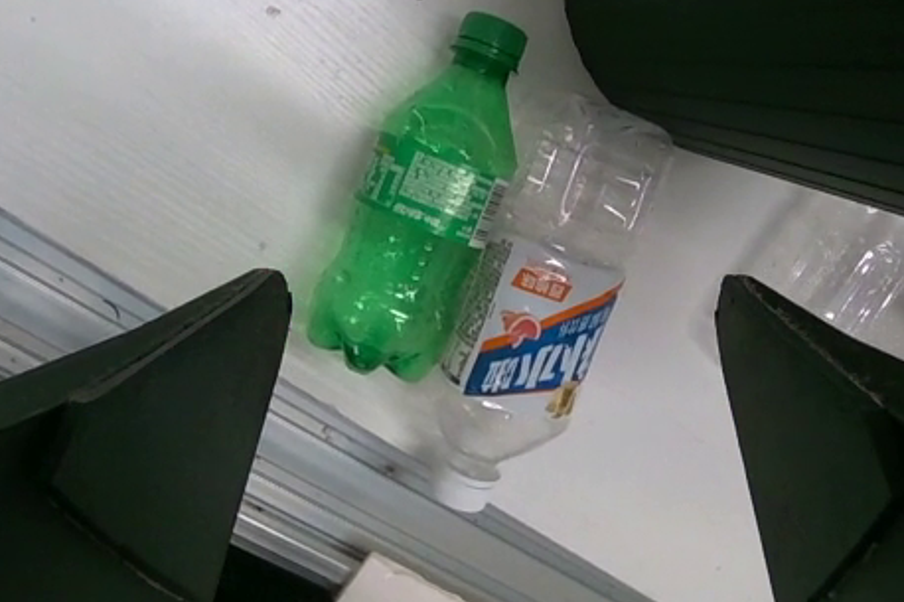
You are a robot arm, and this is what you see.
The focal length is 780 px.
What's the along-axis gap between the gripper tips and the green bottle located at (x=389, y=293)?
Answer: Approximately 9.5cm.
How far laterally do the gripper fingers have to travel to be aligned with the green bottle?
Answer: Probably 5.3cm to the left.
